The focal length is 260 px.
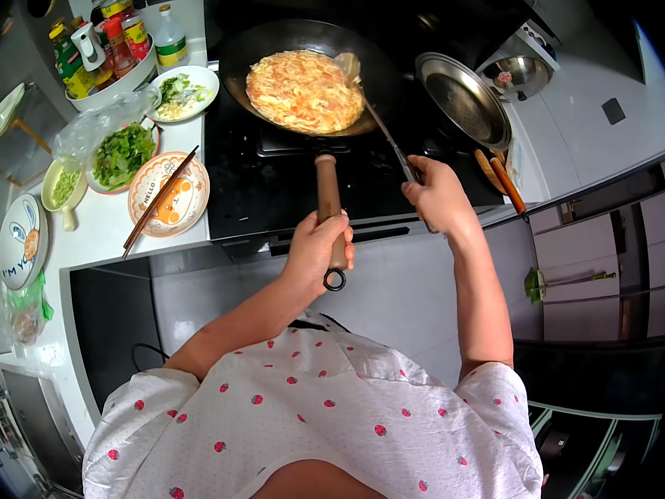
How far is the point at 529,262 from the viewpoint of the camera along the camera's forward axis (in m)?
1.783

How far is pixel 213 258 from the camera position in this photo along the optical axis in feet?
3.212

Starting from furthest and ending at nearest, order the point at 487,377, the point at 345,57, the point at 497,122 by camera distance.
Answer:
the point at 497,122
the point at 345,57
the point at 487,377

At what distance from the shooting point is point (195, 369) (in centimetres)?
23.2

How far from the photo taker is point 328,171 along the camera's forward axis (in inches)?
12.85

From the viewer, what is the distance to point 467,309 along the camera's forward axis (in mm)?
276

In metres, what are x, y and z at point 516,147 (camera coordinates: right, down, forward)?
(0.706, -0.378, 0.727)

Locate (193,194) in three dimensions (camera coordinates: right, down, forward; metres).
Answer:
(-0.271, -0.107, 0.440)

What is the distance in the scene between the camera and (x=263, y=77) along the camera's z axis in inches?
16.43

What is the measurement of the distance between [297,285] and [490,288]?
0.219 meters

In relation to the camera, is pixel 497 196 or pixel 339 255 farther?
pixel 497 196

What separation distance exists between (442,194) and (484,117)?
0.580 metres

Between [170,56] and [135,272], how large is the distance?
2.957ft

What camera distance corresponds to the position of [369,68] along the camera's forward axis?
0.455m

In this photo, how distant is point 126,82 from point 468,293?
0.707 m

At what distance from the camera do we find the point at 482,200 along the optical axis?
73.7 cm

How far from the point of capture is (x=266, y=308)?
0.267 meters

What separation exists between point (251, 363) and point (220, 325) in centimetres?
7.1

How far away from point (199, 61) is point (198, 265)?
2.746ft

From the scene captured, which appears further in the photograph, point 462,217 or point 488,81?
point 488,81

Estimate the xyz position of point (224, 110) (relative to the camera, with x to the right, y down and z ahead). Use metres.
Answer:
(-0.248, -0.325, 0.494)

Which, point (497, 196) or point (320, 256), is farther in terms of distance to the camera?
point (497, 196)

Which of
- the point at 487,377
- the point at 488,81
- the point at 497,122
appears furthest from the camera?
the point at 488,81
